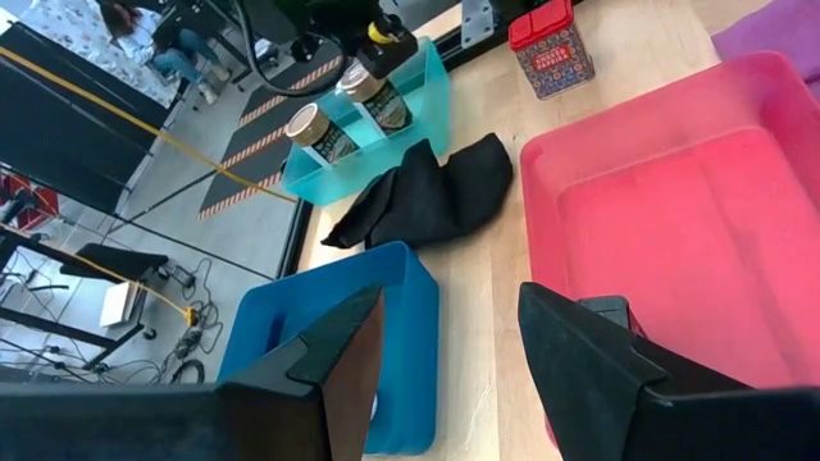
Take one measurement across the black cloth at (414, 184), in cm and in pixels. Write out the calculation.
True span ≈ 11.0 cm
Endpoints: (411, 147), (420, 245)
Span in pixels = √((420 - 411)² + (245 - 147)²) = 98 px
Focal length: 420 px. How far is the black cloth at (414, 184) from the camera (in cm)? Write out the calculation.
Depth = focal length · true span / span in pixels = 420 · 11.0 / 98 = 47.1 cm
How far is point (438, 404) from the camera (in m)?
0.359
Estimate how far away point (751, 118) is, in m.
0.320
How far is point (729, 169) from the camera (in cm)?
31.8
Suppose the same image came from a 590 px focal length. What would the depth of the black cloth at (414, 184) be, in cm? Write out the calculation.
Depth = focal length · true span / span in pixels = 590 · 11.0 / 98 = 66.2 cm
